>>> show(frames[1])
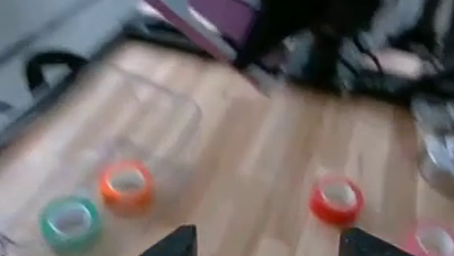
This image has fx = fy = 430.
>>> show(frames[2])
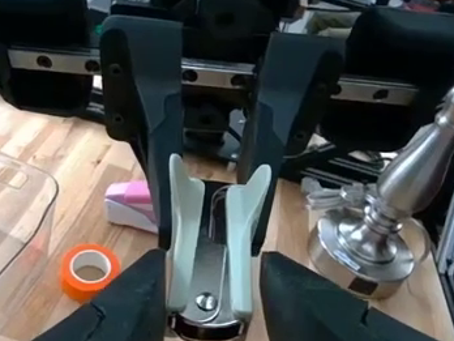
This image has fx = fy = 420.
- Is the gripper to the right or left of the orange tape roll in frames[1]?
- left
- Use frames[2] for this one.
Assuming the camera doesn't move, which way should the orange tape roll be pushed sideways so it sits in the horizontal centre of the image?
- right
